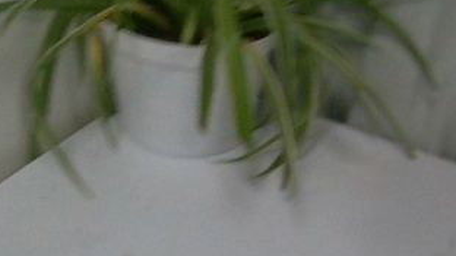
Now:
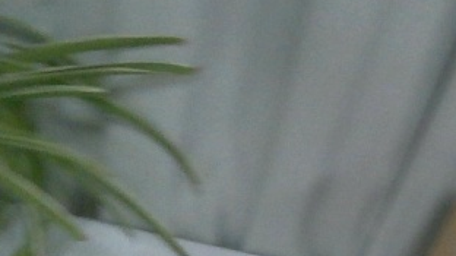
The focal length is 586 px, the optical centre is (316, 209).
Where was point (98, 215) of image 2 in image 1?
[347, 118]
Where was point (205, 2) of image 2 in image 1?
out of view
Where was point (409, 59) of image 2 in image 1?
out of view
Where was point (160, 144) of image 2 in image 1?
[410, 52]
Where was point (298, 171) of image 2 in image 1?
out of view
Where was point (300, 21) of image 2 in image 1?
out of view
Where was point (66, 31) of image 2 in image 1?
out of view
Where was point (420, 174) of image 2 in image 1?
out of view
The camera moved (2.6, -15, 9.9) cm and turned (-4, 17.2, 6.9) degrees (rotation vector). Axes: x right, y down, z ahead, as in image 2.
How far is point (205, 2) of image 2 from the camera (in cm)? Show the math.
Match in image 1: out of view, so can't triangulate
Depth by eye: about 41.8 cm
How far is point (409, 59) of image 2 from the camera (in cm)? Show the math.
Match in image 1: out of view, so can't triangulate
Depth by eye: about 43.0 cm
